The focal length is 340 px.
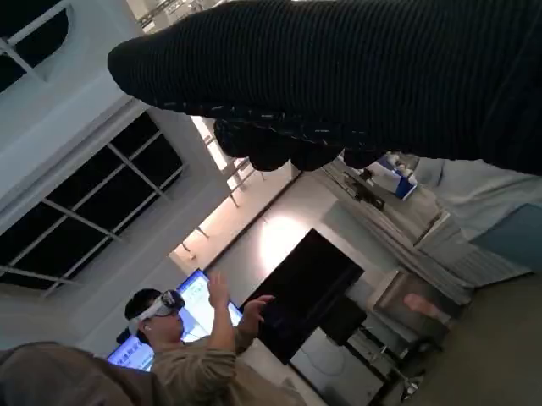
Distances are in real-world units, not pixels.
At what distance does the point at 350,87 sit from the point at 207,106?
1.33 inches

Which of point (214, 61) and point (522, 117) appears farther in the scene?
point (214, 61)

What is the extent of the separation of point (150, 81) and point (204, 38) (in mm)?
18

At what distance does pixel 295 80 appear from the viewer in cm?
6.5

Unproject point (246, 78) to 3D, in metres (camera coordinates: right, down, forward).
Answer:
(-0.005, -0.025, 0.069)

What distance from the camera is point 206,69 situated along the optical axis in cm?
7.3

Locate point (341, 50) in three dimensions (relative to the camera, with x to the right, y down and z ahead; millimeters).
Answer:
(13, -27, 60)

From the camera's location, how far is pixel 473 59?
2.04 inches

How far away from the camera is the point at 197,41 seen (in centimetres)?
7.3

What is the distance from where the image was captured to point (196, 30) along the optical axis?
0.241ft

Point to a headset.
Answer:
[172, 300]

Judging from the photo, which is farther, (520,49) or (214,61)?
(214,61)

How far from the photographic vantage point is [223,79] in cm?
7.2

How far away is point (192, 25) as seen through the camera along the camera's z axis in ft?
0.243

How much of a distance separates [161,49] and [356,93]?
4.7 centimetres

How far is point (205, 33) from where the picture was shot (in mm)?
72
